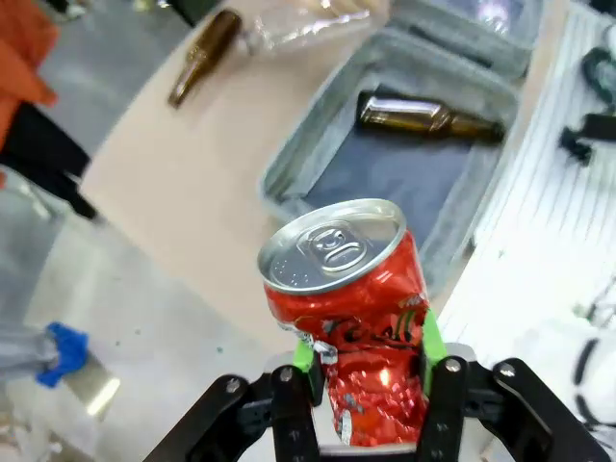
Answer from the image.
The segment joining pixel (261, 191) and the crushed red can located at (346, 289) has a length of 27.0 centimeters.
Of the pair pixel (566, 147) and pixel (38, 419), the one farther out is pixel (38, 419).
The crushed red can located at (346, 289) lies at roughly 10.6 centimeters from the camera.
From where the picture was taken, pixel (84, 53) is about 174.0 centimeters away.
Going straight from pixel (38, 419) to pixel (192, 386) covers 117.3 centimeters.
The camera sees pixel (298, 367) at a depth of 10.5 centimeters.
Pixel (448, 118) has a depth from the camera of 39.6 centimeters.
